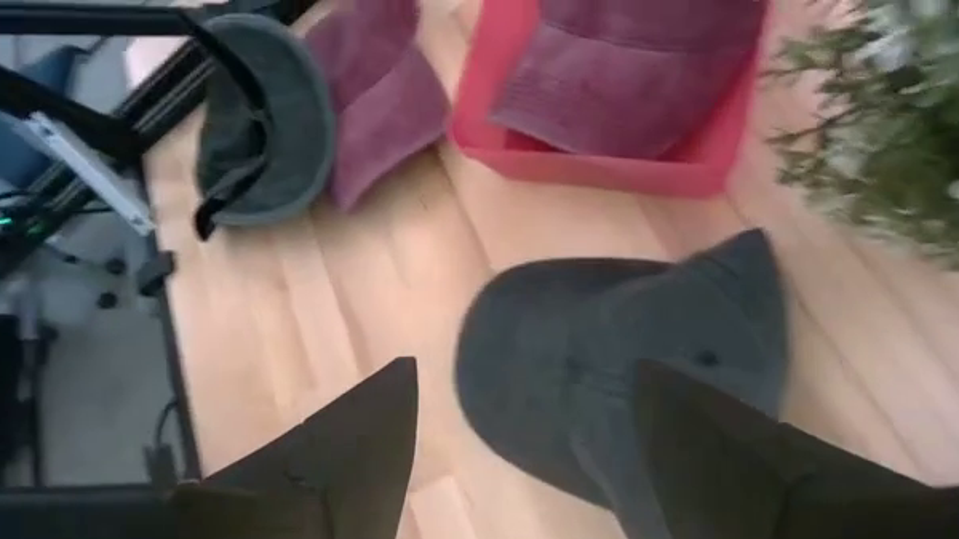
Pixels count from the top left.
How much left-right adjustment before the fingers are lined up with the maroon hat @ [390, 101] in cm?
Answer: 8.3 centimetres left.
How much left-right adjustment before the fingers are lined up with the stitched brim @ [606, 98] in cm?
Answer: 6.6 centimetres right.
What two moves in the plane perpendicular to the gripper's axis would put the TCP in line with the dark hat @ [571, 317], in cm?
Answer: 4.6 centimetres right; 7.0 centimetres down.
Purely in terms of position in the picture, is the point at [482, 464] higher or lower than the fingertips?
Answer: Lower.
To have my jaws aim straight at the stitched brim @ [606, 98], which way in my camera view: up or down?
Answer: Up.
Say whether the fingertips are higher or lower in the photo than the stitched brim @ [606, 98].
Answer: Lower.
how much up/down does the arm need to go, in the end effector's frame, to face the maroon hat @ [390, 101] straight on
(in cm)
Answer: 5.3 centimetres up.
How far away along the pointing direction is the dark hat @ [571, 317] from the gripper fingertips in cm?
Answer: Approximately 19.6 centimetres.
